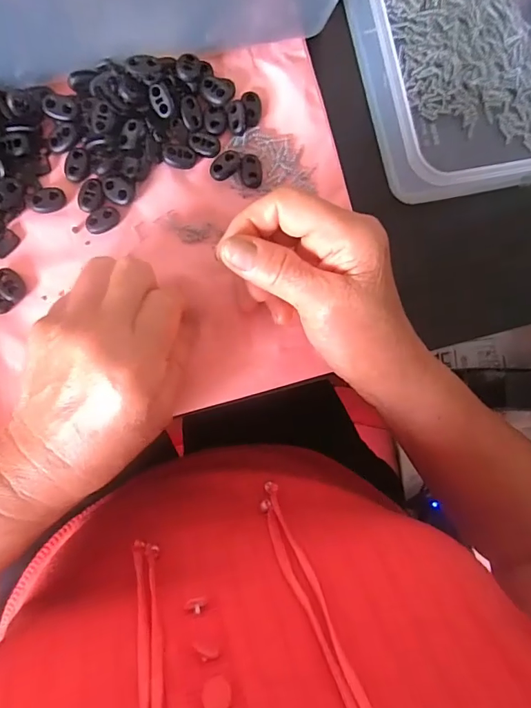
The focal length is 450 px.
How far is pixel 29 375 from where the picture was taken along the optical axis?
232 millimetres

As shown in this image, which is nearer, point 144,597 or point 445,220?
point 144,597

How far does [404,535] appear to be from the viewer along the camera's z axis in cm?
25.6

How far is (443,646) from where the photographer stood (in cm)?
20.2

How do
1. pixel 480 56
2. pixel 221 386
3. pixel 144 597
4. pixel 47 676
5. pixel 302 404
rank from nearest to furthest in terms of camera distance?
1. pixel 47 676
2. pixel 144 597
3. pixel 221 386
4. pixel 480 56
5. pixel 302 404

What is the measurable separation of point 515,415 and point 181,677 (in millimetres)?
606

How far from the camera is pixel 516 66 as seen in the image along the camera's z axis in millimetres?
313

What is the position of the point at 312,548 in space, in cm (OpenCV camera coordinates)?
(2.6, 10.9, 25.1)

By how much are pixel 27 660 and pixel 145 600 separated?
55 mm

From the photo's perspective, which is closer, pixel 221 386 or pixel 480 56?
pixel 221 386

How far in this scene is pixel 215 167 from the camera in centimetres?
29.1

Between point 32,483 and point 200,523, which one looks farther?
point 200,523

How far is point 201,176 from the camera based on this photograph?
29.5 centimetres

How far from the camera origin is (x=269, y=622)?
0.717 ft

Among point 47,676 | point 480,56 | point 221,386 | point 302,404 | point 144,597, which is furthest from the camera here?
point 302,404

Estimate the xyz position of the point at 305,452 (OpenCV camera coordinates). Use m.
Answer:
(0.035, 0.087, 0.396)

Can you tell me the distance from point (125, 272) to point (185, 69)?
0.145 m

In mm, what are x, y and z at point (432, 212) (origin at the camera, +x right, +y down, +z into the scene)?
(123, -105, 331)

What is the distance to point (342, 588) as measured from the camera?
229 mm

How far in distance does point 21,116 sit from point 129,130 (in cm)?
6.5

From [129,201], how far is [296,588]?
0.247 metres

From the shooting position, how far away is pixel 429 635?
206 mm
